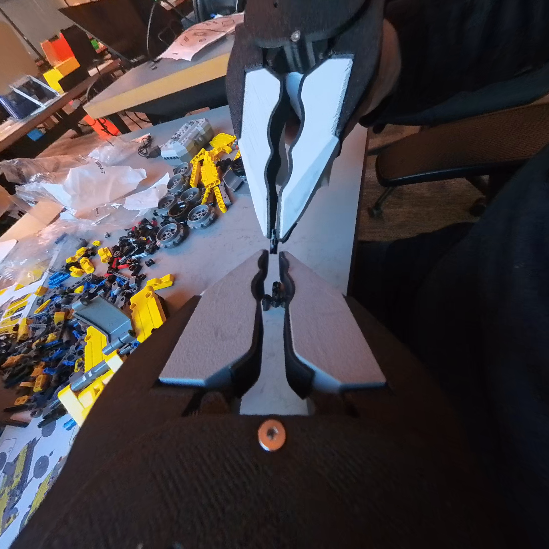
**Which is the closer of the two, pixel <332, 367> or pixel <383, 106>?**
Pixel <332, 367>

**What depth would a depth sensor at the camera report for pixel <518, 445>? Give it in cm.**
9.8 cm

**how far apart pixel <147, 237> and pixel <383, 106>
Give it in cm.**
31.0 cm

